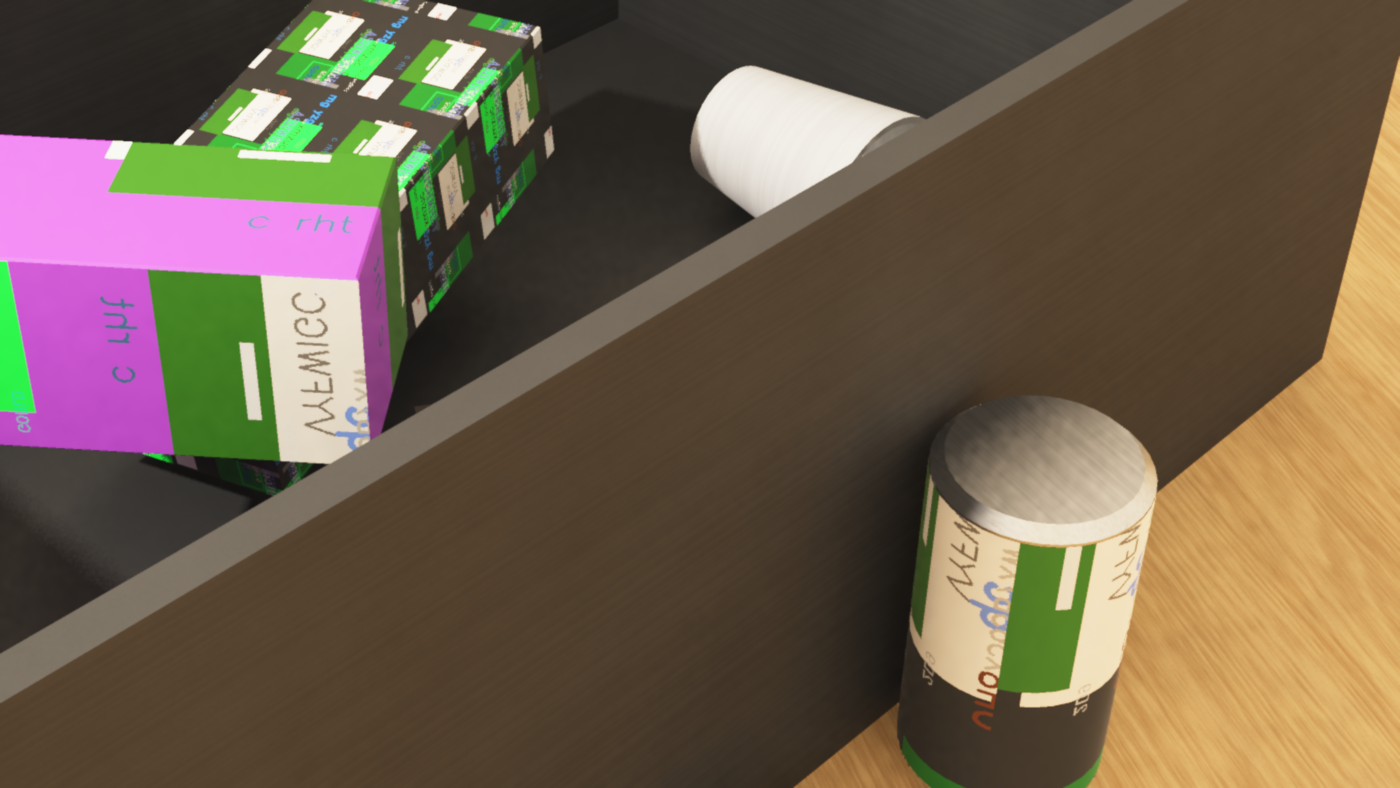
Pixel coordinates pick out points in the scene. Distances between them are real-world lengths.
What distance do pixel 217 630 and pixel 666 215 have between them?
0.511 metres

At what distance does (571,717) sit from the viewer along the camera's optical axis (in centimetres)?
57.5

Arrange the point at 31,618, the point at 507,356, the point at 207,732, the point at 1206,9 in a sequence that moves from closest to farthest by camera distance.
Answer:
the point at 207,732, the point at 1206,9, the point at 31,618, the point at 507,356

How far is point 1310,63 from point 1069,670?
0.234m

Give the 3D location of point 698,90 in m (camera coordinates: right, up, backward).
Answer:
(-0.001, 0.142, -1.025)

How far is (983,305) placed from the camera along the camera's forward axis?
0.642 metres

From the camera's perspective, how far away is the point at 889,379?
0.620m

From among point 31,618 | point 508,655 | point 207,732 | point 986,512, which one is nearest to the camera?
point 207,732

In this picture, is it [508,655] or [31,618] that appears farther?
[31,618]

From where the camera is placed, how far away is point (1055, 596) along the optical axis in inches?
24.60

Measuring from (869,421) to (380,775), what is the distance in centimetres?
18.0

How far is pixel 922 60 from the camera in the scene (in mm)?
945

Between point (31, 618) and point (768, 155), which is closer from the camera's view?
point (31, 618)

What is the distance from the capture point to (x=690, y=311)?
53.0 cm

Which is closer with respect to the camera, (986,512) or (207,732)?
(207,732)

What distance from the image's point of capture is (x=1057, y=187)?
64.2cm

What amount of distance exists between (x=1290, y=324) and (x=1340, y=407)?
0.045 metres

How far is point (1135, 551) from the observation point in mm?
631

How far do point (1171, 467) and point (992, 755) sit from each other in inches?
7.35

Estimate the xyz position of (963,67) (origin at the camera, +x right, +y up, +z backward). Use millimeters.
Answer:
(112, 138, -930)

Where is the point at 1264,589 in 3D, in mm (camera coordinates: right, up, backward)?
(199, -69, -773)

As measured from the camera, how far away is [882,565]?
67.0 centimetres

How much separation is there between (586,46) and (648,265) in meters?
0.184
